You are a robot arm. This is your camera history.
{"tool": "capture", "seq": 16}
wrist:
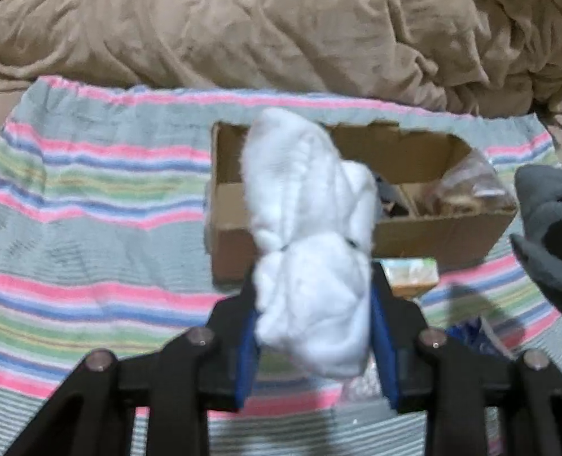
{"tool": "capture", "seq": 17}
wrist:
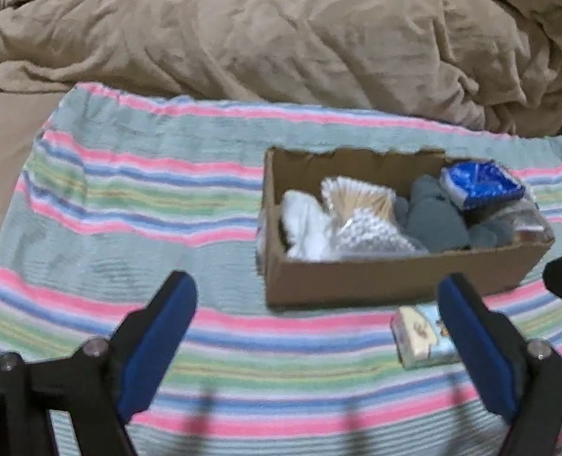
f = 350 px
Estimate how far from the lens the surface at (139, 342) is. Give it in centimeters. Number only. 8.4
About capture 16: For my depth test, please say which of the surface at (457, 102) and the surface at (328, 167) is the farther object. surface at (457, 102)
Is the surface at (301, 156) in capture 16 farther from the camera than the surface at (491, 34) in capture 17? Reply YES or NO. NO
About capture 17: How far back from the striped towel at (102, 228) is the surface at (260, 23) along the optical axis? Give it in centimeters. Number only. 10.7
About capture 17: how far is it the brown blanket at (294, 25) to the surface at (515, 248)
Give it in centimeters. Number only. 38.2
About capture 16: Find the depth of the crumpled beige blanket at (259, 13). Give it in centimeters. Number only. 40.1
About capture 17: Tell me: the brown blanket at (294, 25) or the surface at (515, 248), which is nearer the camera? surface at (515, 248)
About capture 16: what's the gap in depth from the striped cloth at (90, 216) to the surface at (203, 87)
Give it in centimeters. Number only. 13.1
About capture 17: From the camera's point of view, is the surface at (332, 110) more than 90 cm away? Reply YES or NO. NO
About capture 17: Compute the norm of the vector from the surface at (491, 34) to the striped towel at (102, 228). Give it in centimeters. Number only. 55.6
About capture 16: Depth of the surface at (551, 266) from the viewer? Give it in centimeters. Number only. 13.5
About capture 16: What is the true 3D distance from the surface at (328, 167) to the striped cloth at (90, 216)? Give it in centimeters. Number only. 27.4
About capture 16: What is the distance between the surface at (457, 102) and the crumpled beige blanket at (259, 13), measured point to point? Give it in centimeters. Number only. 34.4
